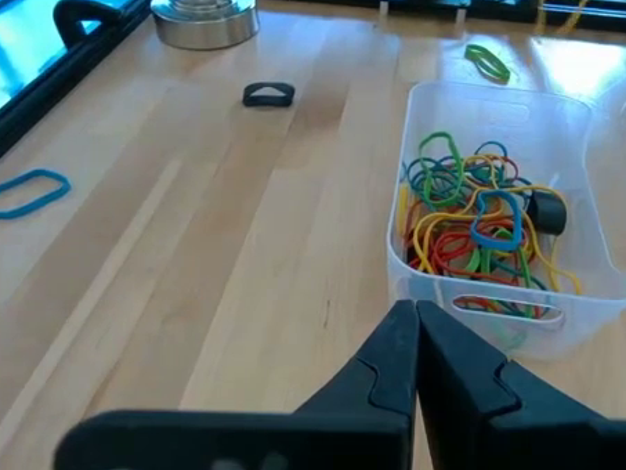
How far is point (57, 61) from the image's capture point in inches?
19.87

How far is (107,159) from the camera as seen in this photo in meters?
0.421

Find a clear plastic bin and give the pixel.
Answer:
(603,273)

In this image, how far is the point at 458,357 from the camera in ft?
0.236

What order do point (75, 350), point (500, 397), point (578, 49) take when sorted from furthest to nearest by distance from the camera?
point (578, 49) → point (75, 350) → point (500, 397)

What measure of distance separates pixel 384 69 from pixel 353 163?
0.177 metres

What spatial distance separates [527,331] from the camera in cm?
24.6

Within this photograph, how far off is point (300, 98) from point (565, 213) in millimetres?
290

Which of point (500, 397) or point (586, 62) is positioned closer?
point (500, 397)

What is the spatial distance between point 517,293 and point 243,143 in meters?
0.297

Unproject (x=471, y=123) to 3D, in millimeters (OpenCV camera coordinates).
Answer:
(159, -111, 435)

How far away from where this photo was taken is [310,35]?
1.908 ft

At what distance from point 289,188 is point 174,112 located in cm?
16.7

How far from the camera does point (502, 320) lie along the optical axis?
0.791 feet

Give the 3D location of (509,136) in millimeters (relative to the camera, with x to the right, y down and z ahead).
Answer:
(191, -96, 419)

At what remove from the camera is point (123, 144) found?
435mm

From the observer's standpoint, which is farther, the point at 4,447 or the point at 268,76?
the point at 268,76

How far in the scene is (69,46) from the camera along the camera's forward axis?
0.585 meters
